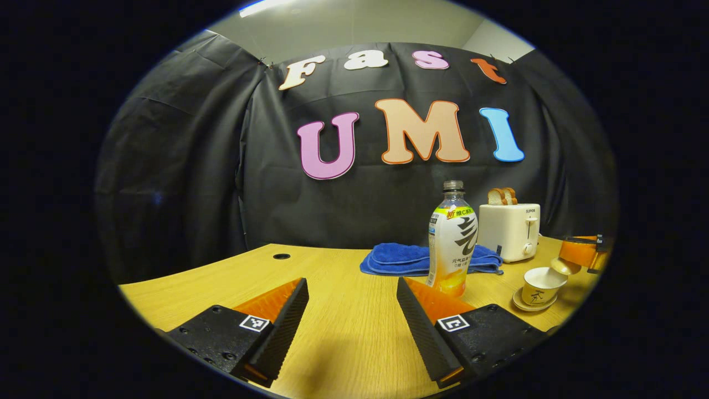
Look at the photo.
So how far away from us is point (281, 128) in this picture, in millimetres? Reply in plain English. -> 776 millimeters or so.
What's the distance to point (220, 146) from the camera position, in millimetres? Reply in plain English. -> Roughly 697 millimeters.
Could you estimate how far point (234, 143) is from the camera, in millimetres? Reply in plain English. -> Approximately 780 millimeters.
